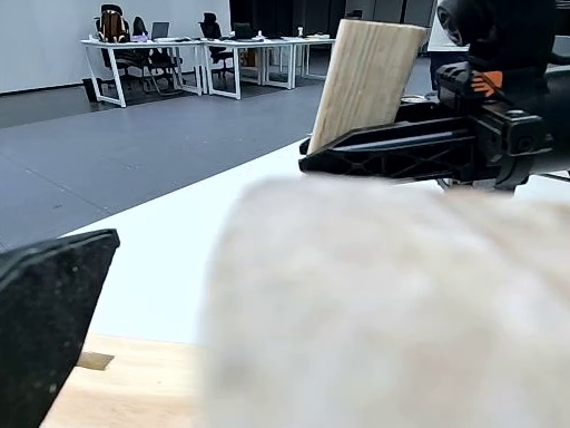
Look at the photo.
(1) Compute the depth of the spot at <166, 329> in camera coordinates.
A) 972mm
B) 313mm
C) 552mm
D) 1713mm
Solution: B) 313mm
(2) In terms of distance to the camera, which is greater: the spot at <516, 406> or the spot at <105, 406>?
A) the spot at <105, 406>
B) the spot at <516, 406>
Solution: A) the spot at <105, 406>
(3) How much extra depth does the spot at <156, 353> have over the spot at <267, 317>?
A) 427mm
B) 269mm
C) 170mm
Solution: C) 170mm
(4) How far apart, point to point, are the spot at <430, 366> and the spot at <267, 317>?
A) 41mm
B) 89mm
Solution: A) 41mm
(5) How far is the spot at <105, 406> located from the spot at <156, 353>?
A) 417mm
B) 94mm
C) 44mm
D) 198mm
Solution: C) 44mm
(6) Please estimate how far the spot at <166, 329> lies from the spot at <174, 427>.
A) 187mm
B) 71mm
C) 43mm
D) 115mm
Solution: D) 115mm
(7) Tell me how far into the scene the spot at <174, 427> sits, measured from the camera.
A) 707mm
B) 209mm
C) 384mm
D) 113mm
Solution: B) 209mm
